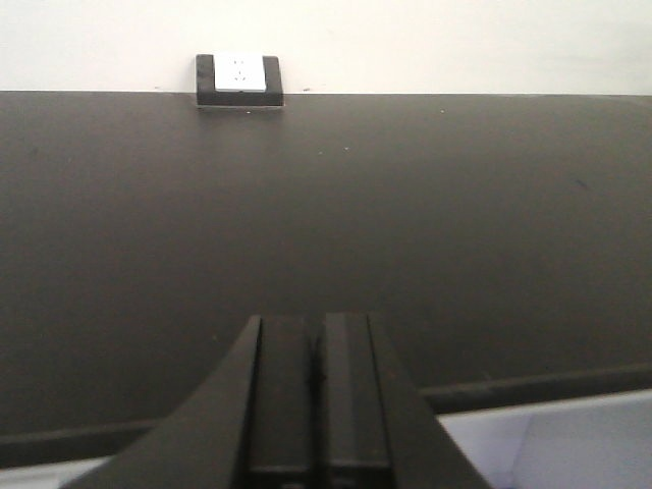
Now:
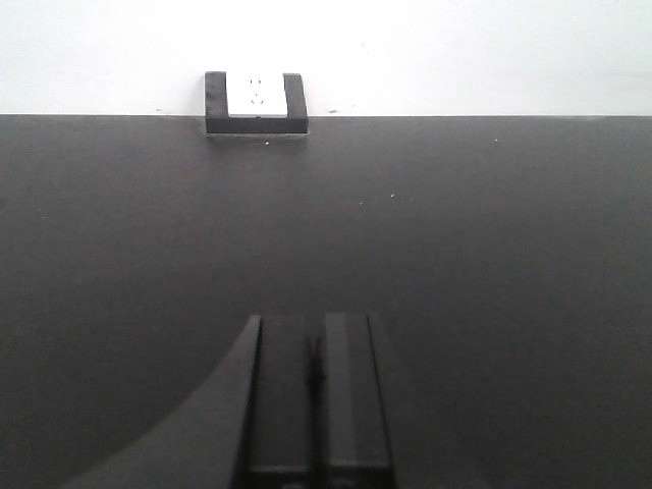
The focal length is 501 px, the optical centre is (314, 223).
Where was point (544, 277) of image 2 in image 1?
[454, 199]
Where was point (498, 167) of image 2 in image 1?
[440, 130]
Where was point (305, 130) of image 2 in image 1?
[281, 103]
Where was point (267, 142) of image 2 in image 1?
[249, 111]
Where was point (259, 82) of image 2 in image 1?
[242, 62]
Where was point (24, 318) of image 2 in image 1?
[64, 217]
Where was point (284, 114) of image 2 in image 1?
[263, 89]
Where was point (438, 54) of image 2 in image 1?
[396, 39]
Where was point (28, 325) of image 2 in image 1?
[67, 221]
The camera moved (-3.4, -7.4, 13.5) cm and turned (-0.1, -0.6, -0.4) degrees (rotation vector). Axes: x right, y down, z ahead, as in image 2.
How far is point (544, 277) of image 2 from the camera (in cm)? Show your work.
Same point in image 1: (454, 199)
Lens distortion: small
Without the rotation = (454, 199) rotated by (0.1, 0.6, 0.4) degrees = (460, 199)
Disparity in x = 460 - 544 = -84 px
Pixels from centre = 460 - 314 = 146 px
Depth = (focal length * move right - pixels from centre * move ahead) / disparity = (501 * (-3.4) - 146 * 13.5) / (-84) = (-1703.4 - 1971) / (-84) = -3674.4 / (-84) = 43.7 cm
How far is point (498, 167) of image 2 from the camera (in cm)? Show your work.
Same point in image 1: (440, 130)
Lens distortion: small
Without the rotation = (440, 130) rotated by (0.1, 0.6, 0.4) degrees = (446, 130)
Disparity in x = 446 - 498 = -52 px
Pixels from centre = 446 - 314 = 132 px
Depth = (focal length * move right - pixels from centre * move ahead) / disparity = (501 * (-3.4) - 132 * 13.5) / (-52) = (-1703.4 - 1782) / (-52) = -3485.4 / (-52) = 67.0 cm
